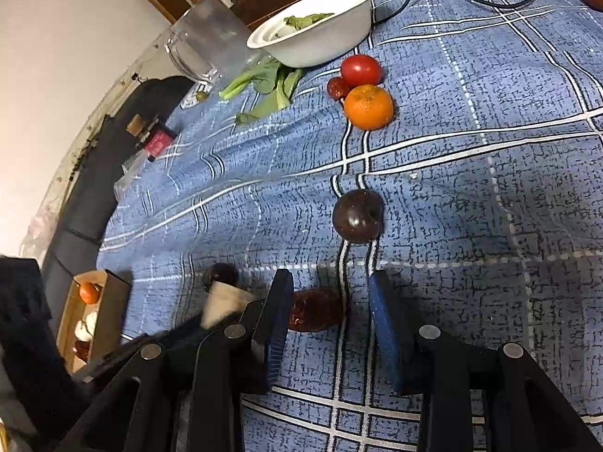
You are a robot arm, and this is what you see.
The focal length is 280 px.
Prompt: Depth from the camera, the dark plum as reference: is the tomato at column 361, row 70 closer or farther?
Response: Farther

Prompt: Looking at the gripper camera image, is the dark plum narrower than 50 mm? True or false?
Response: True

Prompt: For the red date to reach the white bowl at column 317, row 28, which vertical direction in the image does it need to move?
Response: Up

